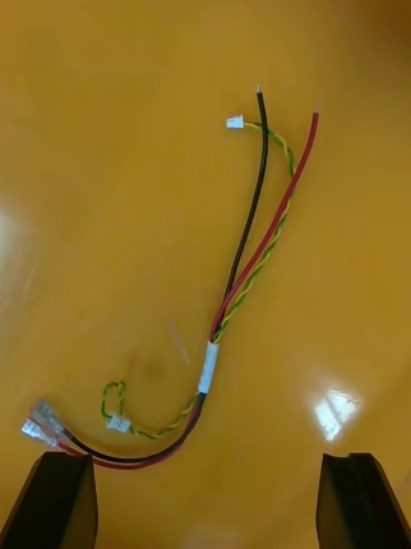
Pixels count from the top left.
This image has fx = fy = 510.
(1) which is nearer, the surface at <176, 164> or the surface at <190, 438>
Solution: surface at <176, 164>
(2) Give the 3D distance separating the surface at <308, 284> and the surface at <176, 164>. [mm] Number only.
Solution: 71
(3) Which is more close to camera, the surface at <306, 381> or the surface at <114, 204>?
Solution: surface at <114, 204>
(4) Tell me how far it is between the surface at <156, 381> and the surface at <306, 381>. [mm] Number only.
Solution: 64
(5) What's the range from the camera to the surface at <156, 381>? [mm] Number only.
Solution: 218
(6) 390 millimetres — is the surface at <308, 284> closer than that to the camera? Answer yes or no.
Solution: Yes
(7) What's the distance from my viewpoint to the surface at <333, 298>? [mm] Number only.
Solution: 205
